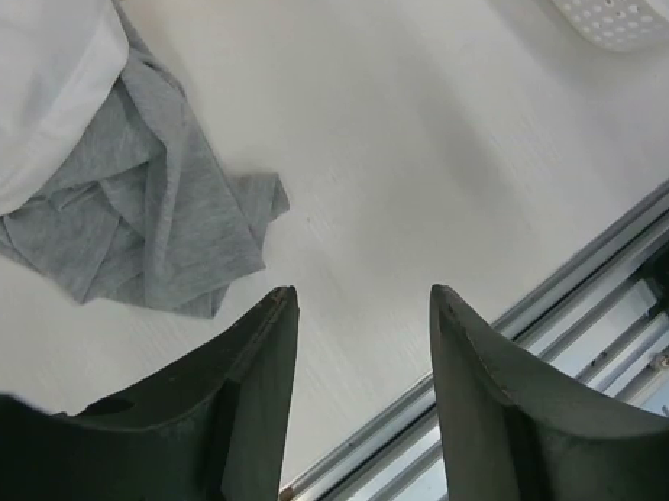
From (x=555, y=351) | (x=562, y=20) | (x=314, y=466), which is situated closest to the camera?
(x=314, y=466)

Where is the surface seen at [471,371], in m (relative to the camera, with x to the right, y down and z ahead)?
(0.022, 0.020, 0.092)

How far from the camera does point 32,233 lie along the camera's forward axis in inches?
12.12

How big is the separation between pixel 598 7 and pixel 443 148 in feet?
0.498

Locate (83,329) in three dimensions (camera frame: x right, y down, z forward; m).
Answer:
(-0.139, 0.044, 0.320)

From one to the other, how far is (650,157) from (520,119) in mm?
122

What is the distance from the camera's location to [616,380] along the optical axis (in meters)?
0.407

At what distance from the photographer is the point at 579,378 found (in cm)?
40.1

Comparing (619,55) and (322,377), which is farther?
(619,55)

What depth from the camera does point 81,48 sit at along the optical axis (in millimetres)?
260

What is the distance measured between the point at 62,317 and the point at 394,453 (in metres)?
0.212

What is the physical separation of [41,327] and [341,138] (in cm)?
20.9

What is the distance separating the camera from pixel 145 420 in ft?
0.220

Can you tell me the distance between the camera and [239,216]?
330mm

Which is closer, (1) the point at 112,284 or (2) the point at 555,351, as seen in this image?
(1) the point at 112,284

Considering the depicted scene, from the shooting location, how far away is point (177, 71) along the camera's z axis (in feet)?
1.146

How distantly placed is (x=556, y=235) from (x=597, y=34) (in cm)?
15.7

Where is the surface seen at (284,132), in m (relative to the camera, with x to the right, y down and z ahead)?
(-0.032, -0.076, 0.362)

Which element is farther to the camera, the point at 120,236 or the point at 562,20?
the point at 562,20

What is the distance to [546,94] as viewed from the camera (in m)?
0.419

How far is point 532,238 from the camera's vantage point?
15.85 inches

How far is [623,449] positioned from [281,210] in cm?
31.4

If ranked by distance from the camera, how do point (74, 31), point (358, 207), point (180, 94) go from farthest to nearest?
point (358, 207) → point (180, 94) → point (74, 31)
